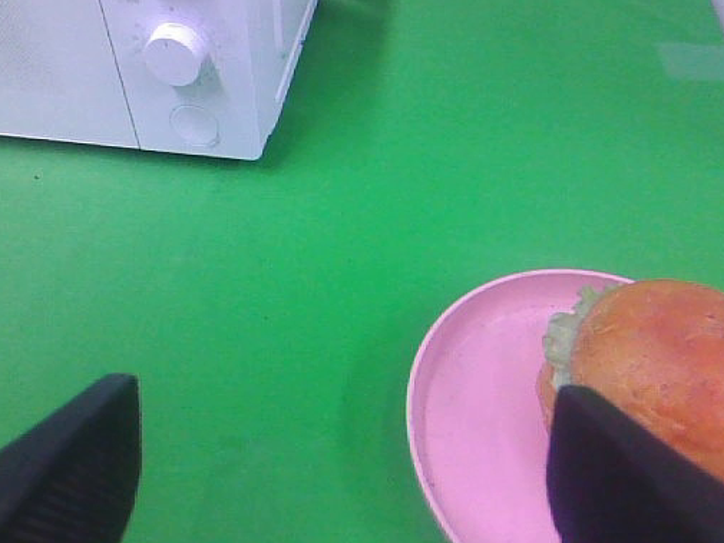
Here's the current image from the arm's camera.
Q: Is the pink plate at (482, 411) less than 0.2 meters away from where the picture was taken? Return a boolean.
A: False
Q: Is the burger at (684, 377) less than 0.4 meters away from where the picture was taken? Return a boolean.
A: True
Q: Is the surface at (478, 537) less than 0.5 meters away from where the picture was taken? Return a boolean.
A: True
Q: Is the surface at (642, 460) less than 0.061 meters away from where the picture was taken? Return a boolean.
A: False
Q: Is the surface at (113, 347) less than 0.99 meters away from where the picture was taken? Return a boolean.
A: True
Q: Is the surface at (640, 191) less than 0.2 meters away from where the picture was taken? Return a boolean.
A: False
